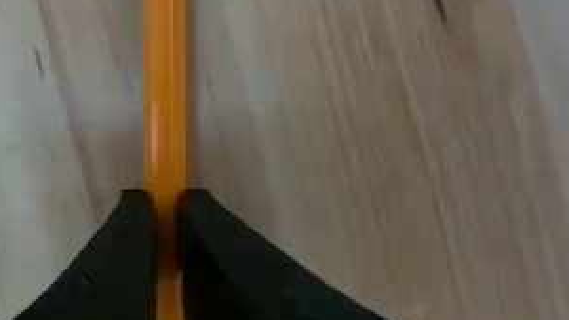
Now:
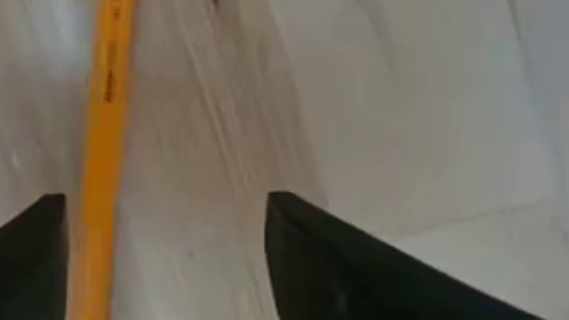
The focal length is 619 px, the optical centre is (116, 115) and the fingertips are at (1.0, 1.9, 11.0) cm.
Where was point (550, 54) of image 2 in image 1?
out of view
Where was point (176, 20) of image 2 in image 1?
[388, 42]
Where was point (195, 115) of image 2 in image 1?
[405, 162]
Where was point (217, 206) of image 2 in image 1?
[430, 279]
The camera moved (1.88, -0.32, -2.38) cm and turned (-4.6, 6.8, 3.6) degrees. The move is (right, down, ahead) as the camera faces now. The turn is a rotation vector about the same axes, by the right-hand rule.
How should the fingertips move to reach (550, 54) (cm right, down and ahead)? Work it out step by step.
In image 1: out of view, so can't triangulate
Depth ≈ 11.7 cm
Right of the camera = (x − centre x) × depth / focal length = (550 − 116) × 11.7 / 619 = 8.2 cm
Down from the camera = (y − centre y) × depth / focal length = (54 − 115) × 11.7 / 619 = -1.2 cm
Offset = (right, down, depth) − fingertips = (8.2, -1.2, 11.7) − (1.0, 1.9, 11.0) = (7.2, -3.1, 0.7) cm
Would closing now pinch that exact spot? no
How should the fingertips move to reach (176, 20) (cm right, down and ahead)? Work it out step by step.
In image 1: (388, 42)
Lens distortion: small
Corrected for the turn = (388, 42) rotated by (4.6, -6.8, -3.6) degrees = (301, -19)
Parallax in x = 301 − 176 = 125 px
Pixels from centre = 301 − 116 = 185 px
Depth = (focal length × move right − pixels from centre × move ahead) / parallax = (619 × 1.88 − 185 × (-2.38)) / 125 = (1163.72 − (-440.3)) / 125 = 1604.02 / 125 = 12.8 cm
Right of the camera = (x − centre x) × depth / focal length = (176 − 116) × 12.8 / 619 = 1.2 cm
Down from the camera = (y − centre y) × depth / focal length = (20 − 115) × 12.8 / 619 = -2.0 cm
Offset = (right, down, depth) − fingertips = (1.2, -2.0, 12.8) − (1.0, 1.9, 11.0) = (0.2, -3.9, 1.8) cm
Would closing now pinch that exact spot? no
